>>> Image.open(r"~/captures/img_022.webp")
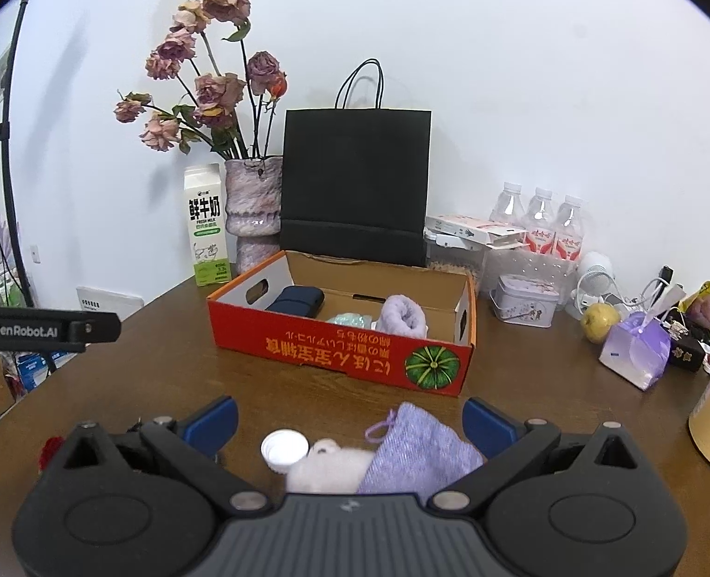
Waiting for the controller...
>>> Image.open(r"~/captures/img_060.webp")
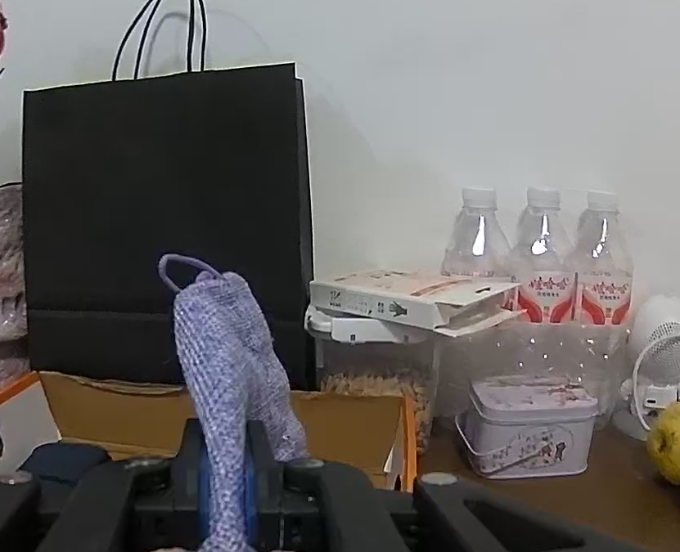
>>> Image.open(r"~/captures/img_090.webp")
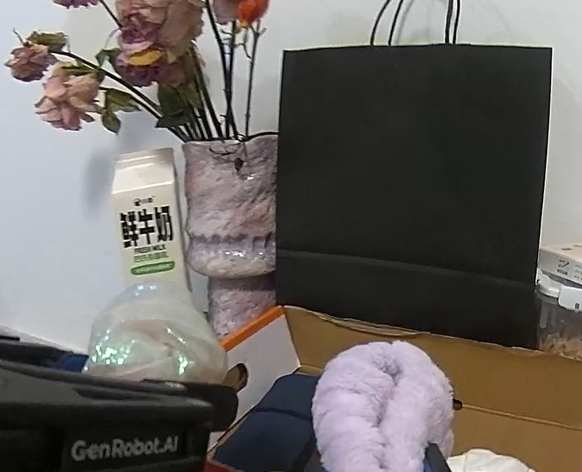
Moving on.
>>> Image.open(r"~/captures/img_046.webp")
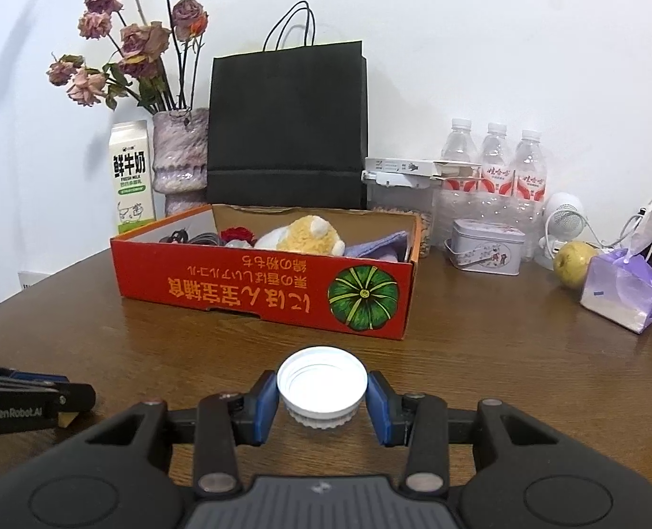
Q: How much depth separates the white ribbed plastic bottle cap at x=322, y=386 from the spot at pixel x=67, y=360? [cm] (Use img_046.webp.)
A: 10.3
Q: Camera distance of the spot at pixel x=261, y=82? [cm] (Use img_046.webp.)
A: 48.5
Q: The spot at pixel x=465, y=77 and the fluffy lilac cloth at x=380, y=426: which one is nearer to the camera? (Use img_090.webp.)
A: fluffy lilac cloth at x=380, y=426
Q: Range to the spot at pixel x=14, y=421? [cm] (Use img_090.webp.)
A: 7.1
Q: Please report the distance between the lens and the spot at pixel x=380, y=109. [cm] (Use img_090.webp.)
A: 41.3
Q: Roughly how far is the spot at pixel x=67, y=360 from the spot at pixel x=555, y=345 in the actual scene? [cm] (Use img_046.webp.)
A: 44.8
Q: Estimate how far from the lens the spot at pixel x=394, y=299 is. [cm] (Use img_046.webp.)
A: 27.8
